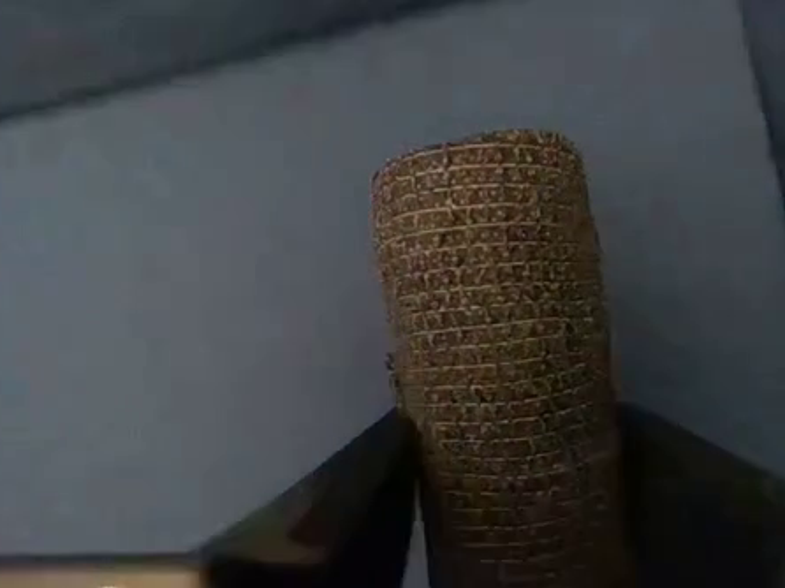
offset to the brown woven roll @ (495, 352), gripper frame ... 0.2 inches left, 0.8 inches up, 0.6 inches back
